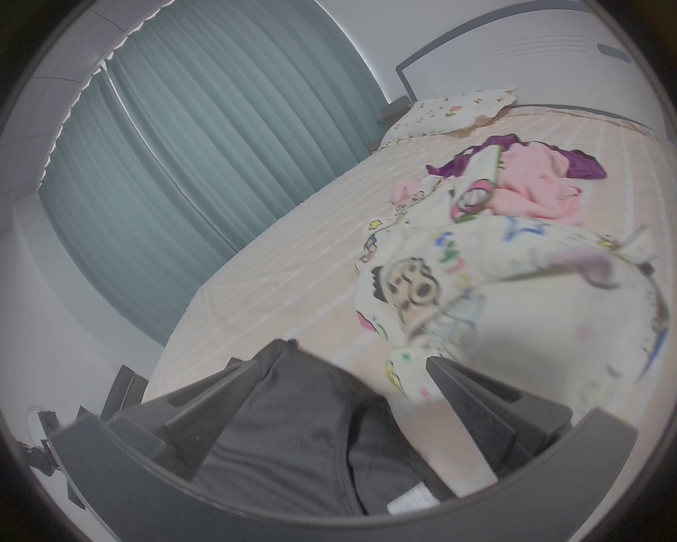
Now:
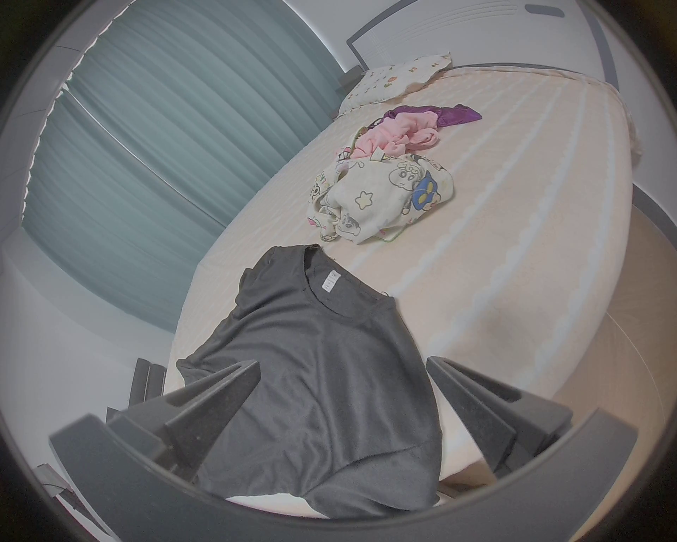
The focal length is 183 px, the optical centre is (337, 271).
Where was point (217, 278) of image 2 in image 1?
[205, 328]
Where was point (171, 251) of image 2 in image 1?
[176, 264]
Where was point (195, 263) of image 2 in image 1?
[200, 282]
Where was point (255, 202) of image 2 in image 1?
[272, 232]
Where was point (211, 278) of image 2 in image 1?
[201, 321]
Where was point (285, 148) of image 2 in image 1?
[316, 175]
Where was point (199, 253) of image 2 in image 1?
[205, 273]
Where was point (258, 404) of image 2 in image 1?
out of view
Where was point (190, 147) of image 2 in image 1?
[213, 158]
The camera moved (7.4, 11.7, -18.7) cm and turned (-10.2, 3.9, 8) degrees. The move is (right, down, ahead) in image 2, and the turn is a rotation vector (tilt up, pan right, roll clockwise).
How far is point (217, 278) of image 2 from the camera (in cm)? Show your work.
In image 1: (205, 328)
Lens distortion: too large to triangulate
Depth ~ 66.0 cm
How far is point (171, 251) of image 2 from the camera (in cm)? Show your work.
In image 1: (176, 264)
Lens distortion: too large to triangulate
Depth ~ 134.7 cm
